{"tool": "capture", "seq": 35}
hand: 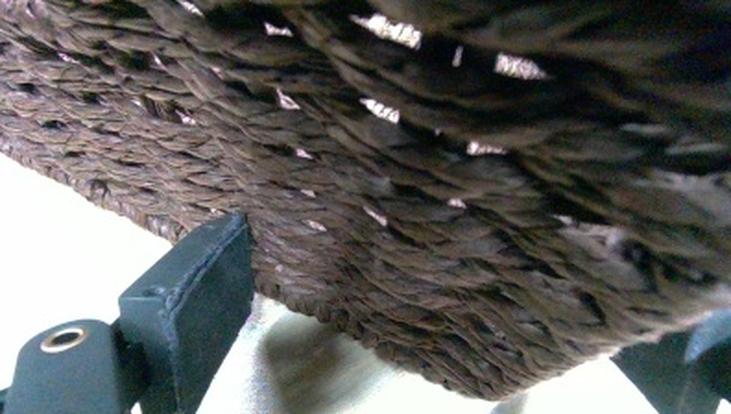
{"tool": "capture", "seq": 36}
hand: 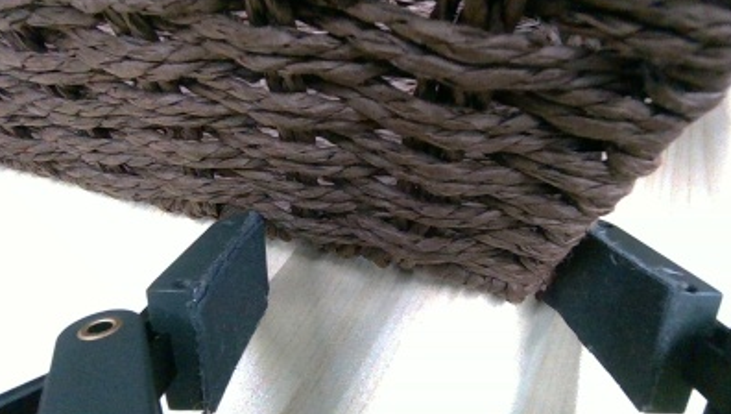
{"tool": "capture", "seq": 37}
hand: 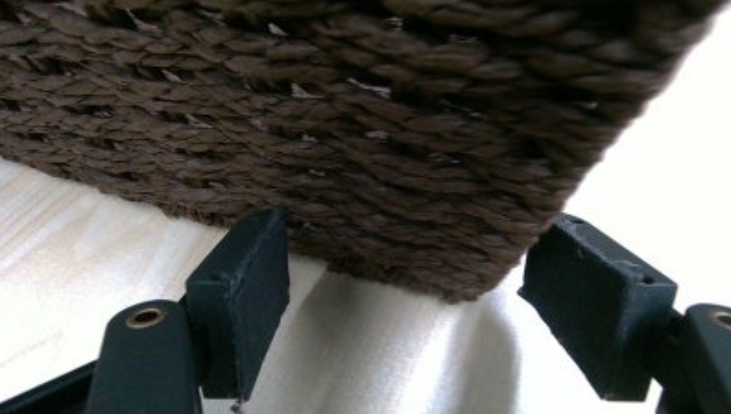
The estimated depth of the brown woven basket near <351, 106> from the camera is 6.2 cm.
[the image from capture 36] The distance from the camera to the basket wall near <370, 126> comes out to 6.6 cm.
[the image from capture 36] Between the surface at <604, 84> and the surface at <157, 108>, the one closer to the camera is the surface at <604, 84>.
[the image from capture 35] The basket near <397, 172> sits 4.5 cm from the camera.
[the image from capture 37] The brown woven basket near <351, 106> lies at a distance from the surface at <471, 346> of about 8.0 cm.
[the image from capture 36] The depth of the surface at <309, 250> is 11.2 cm.
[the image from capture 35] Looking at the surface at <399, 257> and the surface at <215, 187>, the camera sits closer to the surface at <399, 257>.
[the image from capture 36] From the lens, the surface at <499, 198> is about 6.8 cm away.
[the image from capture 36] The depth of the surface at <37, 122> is 8.9 cm.
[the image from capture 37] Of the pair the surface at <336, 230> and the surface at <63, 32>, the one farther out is the surface at <336, 230>.
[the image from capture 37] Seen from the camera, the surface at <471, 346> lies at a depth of 11.1 cm.
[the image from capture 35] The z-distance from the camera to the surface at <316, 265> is 9.3 cm.
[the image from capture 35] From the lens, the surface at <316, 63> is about 4.1 cm away.
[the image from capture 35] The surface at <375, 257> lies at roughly 7.1 cm from the camera.
